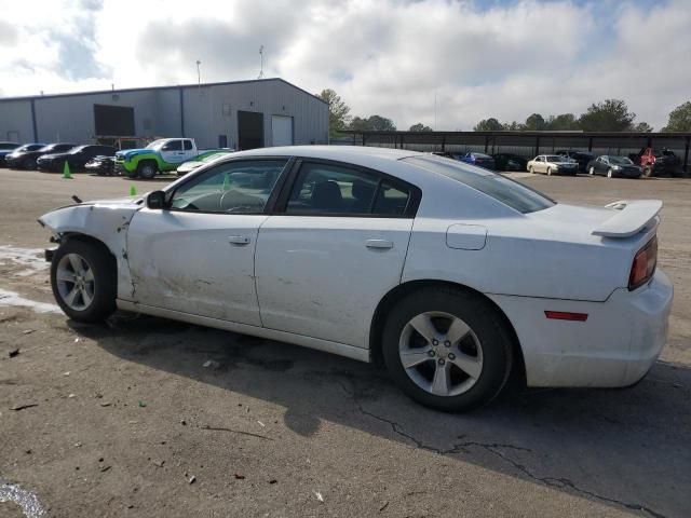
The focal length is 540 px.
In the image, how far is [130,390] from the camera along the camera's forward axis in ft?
11.6

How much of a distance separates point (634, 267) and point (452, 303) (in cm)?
95

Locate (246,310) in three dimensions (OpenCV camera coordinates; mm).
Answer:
(-690, 358, 3768)

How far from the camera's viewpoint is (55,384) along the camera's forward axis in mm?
3574

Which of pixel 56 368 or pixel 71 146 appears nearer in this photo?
pixel 56 368

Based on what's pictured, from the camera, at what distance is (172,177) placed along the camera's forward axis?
28.4 meters

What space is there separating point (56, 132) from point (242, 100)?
13998mm

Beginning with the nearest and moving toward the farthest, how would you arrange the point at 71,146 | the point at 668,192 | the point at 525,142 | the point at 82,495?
the point at 82,495
the point at 668,192
the point at 71,146
the point at 525,142

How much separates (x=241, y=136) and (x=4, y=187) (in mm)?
26695

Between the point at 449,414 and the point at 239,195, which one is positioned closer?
the point at 449,414

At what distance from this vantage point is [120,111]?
41.3 meters

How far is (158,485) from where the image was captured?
259 cm

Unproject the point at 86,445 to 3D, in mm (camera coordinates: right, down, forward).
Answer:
(-1383, 996, 2887)

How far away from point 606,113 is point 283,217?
273 feet

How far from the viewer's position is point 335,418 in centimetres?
323

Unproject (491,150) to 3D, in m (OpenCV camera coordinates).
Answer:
(14.03, -10.41, 51.78)

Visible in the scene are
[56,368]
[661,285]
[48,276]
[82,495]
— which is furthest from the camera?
[48,276]

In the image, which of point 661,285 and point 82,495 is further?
point 661,285

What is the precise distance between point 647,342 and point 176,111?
43395 mm

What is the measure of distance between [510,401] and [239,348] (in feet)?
6.79

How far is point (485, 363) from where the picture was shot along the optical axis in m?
3.05

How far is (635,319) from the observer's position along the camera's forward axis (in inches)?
110

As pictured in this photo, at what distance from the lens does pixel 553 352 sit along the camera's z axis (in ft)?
9.61
